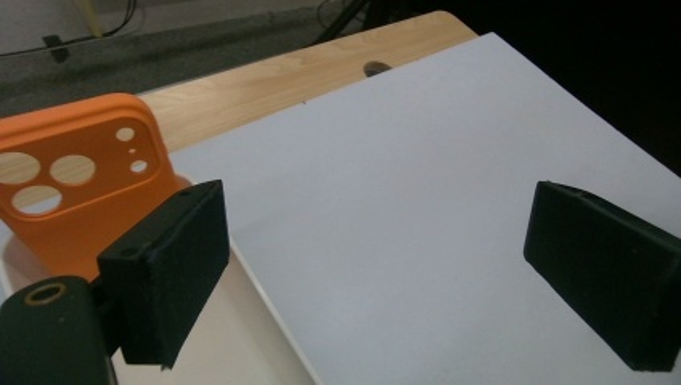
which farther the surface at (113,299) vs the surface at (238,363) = The surface at (238,363)
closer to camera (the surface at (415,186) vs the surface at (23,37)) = The surface at (415,186)
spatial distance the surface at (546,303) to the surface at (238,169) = 0.323 m
